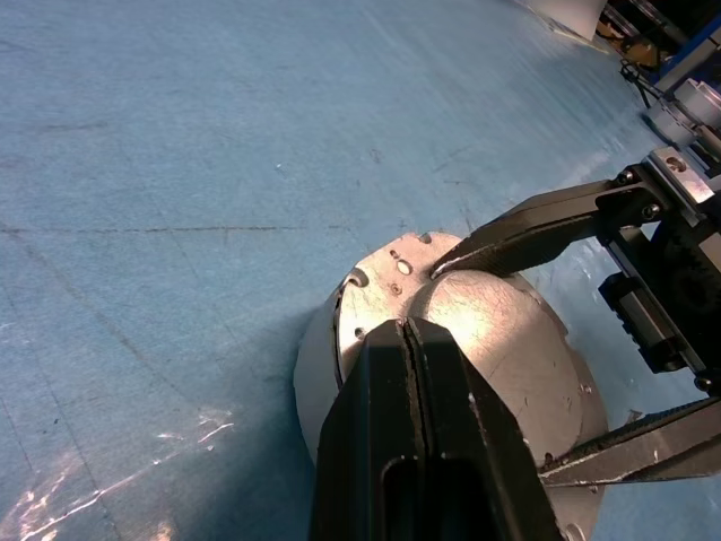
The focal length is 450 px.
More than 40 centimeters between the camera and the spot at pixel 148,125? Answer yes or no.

no

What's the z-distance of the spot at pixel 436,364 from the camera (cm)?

I'd say 7.4 centimeters.

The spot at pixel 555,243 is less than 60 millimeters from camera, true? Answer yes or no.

no

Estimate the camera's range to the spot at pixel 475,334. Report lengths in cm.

The depth is 11.2 centimeters.

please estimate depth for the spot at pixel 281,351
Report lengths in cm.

About 14.7 centimeters from the camera.

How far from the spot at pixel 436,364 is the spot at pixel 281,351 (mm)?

Roughly 83 millimeters in a straight line.

